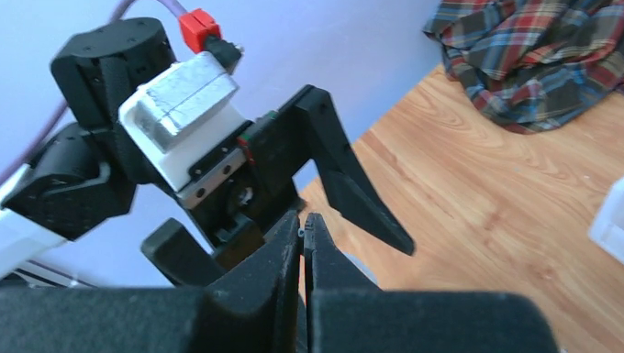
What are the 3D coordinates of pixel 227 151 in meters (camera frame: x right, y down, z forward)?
(-0.048, -0.014, 0.226)

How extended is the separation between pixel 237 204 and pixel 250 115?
48.9 centimetres

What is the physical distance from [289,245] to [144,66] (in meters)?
0.180

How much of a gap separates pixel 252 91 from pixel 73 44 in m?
0.454

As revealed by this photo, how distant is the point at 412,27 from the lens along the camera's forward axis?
73.5 cm

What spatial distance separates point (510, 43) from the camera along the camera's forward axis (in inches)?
22.86

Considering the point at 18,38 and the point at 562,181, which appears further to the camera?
the point at 18,38

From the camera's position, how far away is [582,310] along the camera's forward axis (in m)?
0.391

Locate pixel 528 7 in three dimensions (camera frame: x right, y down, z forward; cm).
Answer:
(33.0, -25.8, 58.5)

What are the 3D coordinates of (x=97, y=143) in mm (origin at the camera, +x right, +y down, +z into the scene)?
(-146, -23, 270)

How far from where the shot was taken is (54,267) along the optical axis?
0.737 metres

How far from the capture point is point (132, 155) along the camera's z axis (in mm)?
266

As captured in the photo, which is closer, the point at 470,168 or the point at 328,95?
the point at 328,95

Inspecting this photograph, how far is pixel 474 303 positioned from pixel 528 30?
25.89 inches

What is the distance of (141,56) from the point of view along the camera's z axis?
0.234m

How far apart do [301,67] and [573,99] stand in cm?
42.2

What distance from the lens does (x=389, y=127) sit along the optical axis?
0.724m

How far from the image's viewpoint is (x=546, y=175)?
492 mm

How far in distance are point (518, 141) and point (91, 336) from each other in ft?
1.970

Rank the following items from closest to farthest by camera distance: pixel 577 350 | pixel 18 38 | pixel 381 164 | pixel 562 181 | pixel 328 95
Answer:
pixel 328 95 < pixel 577 350 < pixel 562 181 < pixel 18 38 < pixel 381 164

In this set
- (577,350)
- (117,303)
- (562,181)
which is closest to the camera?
(117,303)

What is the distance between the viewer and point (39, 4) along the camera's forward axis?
0.525 m

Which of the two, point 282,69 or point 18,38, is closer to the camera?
point 18,38
